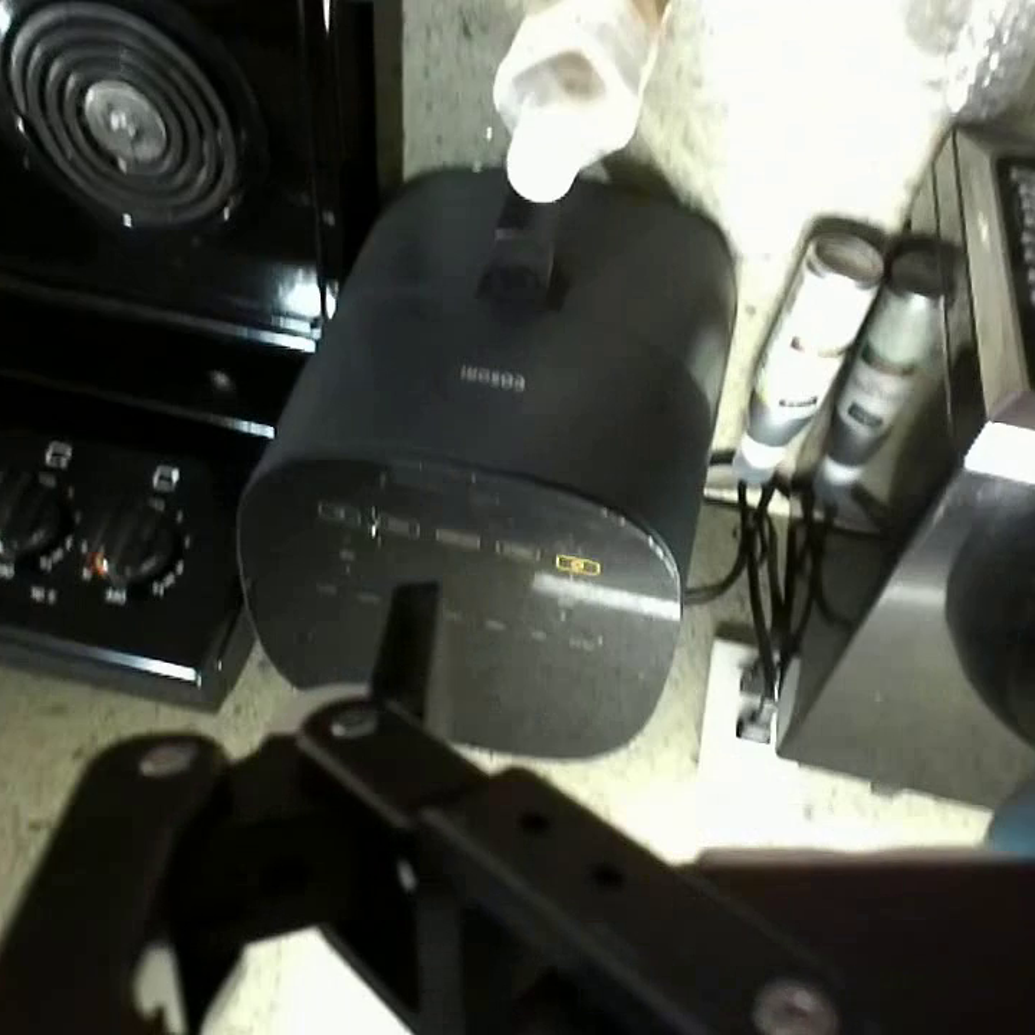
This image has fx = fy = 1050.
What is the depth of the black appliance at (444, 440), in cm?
60.0
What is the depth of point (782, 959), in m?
0.074
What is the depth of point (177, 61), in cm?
63.2
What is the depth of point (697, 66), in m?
0.650
